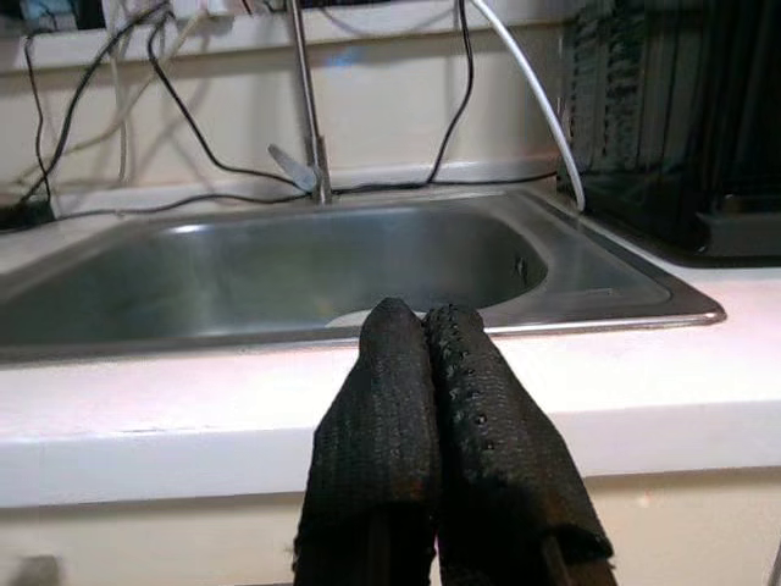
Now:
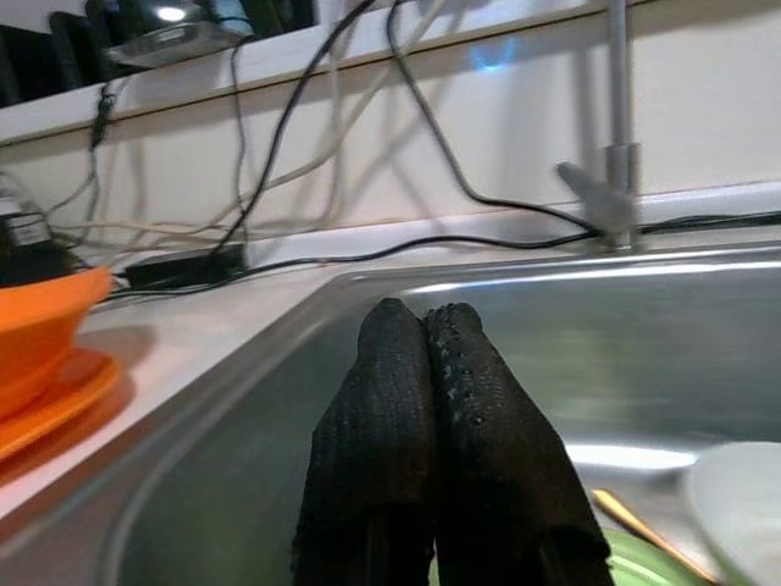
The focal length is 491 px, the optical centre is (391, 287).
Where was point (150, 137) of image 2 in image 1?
out of view
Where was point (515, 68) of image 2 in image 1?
[248, 78]
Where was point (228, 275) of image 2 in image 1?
[36, 221]
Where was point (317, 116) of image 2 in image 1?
[105, 99]
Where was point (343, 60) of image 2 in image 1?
[121, 59]
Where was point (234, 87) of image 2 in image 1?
[30, 68]
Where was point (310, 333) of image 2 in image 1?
[96, 254]
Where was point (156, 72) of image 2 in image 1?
out of view
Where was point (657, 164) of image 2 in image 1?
[349, 148]
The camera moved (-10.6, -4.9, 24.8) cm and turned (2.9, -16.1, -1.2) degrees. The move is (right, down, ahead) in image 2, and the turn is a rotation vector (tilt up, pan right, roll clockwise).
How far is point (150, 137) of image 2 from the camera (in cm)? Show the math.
Match in image 1: out of view, so can't triangulate
Estimated depth ≈ 60.0 cm
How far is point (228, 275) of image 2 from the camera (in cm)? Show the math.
Match in image 1: (36, 221)
Lens distortion: small
Without the rotation = (36, 221) rotated by (-2.9, 16.1, 1.2) degrees = (217, 249)
Disparity in y = 249 − 275 = -26 px
Pixels from centre = 249 − 287 = -38 px
Depth = (focal length × move down − pixels from centre × move ahead) ÷ disparity = (491 × (-4.9) − (-38) × 24.8) ÷ (-26) = (-2405.9 − (-942.4)) ÷ (-26) = -1463.5 ÷ (-26) = 56.3 cm
